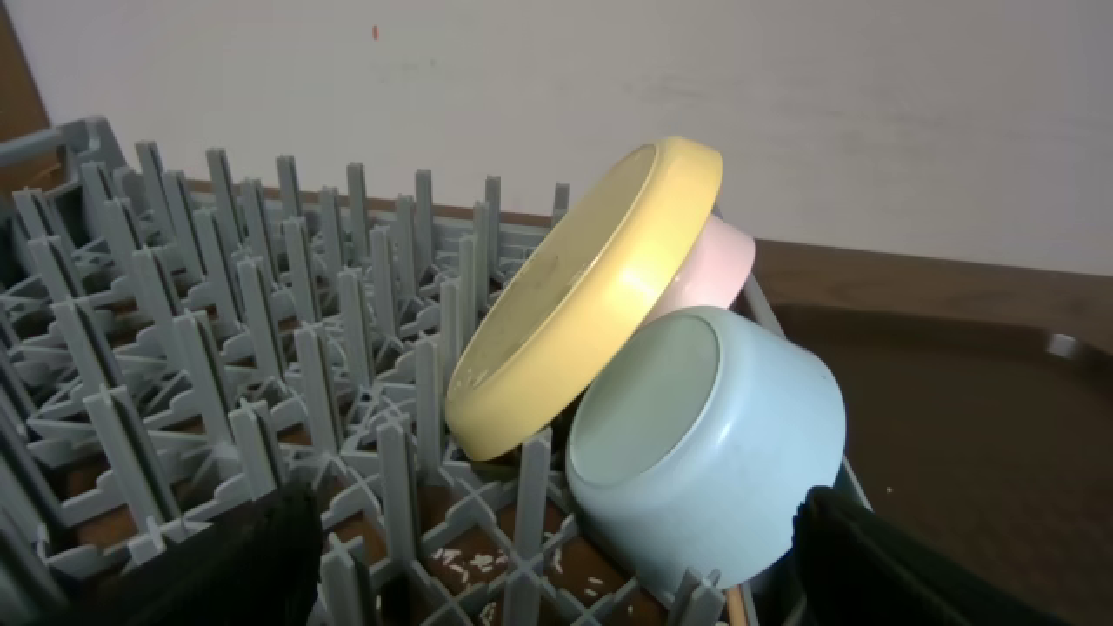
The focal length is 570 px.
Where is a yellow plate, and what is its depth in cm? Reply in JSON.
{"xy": [574, 305], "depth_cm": 19.5}
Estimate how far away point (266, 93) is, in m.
0.56
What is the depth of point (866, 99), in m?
0.54
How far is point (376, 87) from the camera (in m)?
0.55
